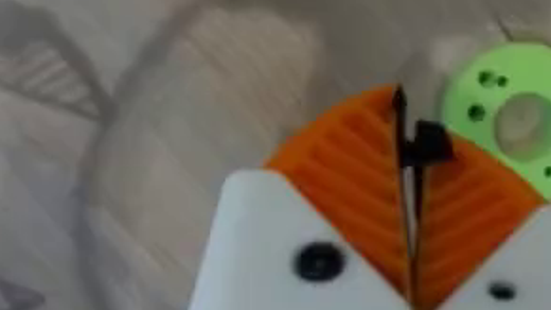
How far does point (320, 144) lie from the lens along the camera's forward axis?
0.576ft

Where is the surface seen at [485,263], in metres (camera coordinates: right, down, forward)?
(0.045, 0.024, 0.148)

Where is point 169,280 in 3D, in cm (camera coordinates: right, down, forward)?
(-5.5, 6.7, 39.6)

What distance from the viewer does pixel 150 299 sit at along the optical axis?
1.309ft

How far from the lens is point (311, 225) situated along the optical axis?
0.506 feet

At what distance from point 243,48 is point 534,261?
245mm

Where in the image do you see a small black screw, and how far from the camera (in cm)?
(423, 148), 17.8 cm

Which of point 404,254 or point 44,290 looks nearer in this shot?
point 404,254

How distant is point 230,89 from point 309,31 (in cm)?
5.2

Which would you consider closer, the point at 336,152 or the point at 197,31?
the point at 336,152

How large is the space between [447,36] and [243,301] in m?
0.261

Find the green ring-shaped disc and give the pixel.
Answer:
(523,118)

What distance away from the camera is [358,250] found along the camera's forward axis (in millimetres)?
152

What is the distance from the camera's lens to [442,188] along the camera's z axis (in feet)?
0.561

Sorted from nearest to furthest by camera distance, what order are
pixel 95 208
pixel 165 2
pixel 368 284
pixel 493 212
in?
1. pixel 368 284
2. pixel 493 212
3. pixel 165 2
4. pixel 95 208

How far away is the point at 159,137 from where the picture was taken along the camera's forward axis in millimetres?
379

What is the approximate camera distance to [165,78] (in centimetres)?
37.1

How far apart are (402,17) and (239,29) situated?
0.086m

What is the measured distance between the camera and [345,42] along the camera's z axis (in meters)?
0.364
